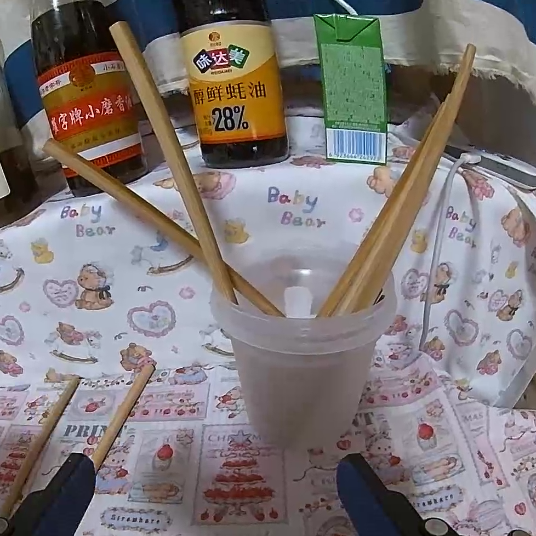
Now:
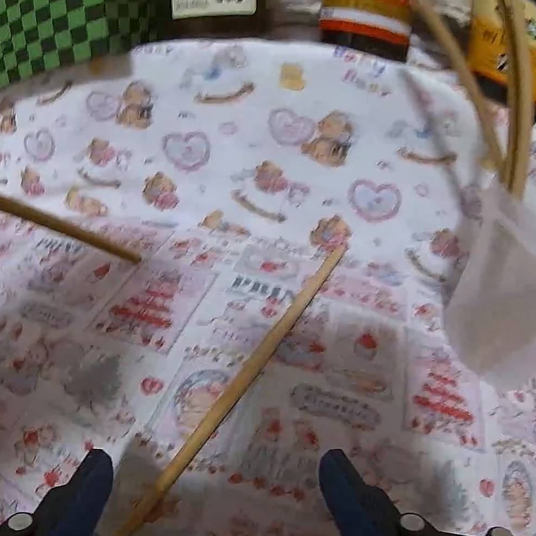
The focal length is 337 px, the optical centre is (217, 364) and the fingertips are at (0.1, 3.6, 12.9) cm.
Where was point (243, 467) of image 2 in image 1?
out of view
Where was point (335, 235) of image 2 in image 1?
[139, 358]
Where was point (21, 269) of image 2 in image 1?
out of view
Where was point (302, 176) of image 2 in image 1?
[88, 325]
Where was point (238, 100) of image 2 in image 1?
[19, 283]
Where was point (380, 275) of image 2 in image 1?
[186, 377]
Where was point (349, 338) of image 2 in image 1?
[149, 454]
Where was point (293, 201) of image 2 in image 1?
[94, 345]
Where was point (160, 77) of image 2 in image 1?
out of view
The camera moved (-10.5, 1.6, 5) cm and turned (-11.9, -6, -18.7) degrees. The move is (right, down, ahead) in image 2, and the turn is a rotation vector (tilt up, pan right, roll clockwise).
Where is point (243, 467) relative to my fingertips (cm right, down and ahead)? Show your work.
In image 1: out of view, so can't triangulate
Depth ≈ 13.2 cm
Right of the camera ≈ 1.1 cm
Down from the camera ≈ 4.2 cm
Offset = (right, down, depth) − fingertips = (1.1, 4.2, 13.2) − (0.1, 3.6, 12.9) = (1.0, 0.6, 0.3) cm
Between the fingers? yes
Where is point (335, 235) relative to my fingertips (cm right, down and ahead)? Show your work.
In image 1: (139, 358)
Lens distortion: too large to triangulate
Depth ≈ 21.6 cm
Right of the camera ≈ 8.3 cm
Down from the camera ≈ -9.1 cm
Offset = (right, down, depth) − fingertips = (8.3, -9.1, 21.6) − (0.1, 3.6, 12.9) = (8.2, -12.7, 8.7) cm
Between the fingers? no
